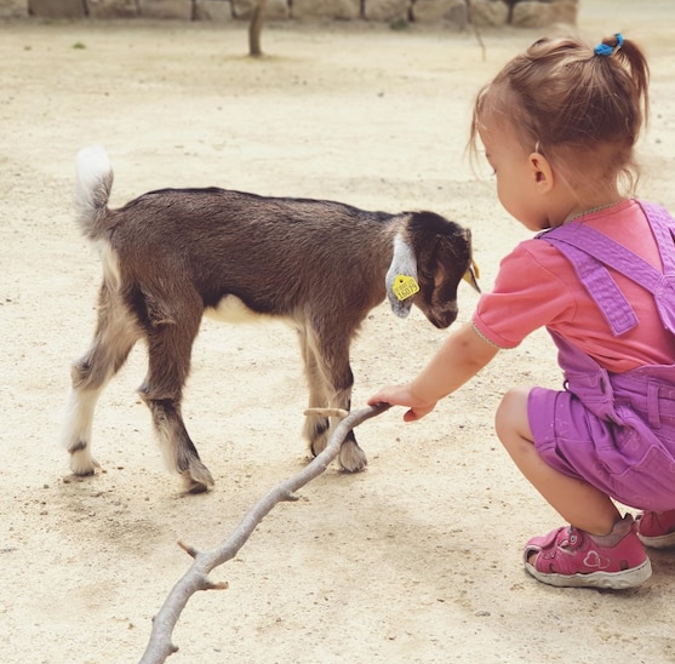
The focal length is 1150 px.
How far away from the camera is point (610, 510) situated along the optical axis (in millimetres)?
2651

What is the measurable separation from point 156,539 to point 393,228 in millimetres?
1075

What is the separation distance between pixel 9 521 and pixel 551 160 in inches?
66.9

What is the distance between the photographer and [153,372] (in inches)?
126

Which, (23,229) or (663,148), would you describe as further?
(663,148)

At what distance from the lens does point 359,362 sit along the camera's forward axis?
4137 millimetres

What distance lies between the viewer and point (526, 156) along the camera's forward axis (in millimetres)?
2557

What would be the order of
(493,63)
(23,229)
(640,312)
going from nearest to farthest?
1. (640,312)
2. (23,229)
3. (493,63)

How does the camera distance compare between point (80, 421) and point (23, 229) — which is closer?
point (80, 421)

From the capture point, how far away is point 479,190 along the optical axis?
6.39m

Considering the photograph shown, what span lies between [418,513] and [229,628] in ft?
2.49

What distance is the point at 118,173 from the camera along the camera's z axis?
648 centimetres

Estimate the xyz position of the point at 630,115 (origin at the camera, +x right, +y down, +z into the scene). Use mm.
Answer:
(633, -467, 2464)

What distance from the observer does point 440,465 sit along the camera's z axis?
11.1 feet

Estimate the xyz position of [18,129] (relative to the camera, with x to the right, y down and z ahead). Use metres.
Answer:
(-2.10, -1.34, 7.56)

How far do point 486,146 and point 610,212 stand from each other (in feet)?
1.05

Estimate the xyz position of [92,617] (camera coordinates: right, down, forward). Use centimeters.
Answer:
(-55, 64, 260)

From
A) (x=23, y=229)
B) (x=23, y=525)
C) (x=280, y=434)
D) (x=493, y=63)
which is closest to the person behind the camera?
(x=23, y=525)

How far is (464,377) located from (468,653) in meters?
0.62

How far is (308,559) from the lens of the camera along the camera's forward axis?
2861 millimetres

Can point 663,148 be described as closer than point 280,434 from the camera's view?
No

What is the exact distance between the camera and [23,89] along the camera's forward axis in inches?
351

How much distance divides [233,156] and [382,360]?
123 inches
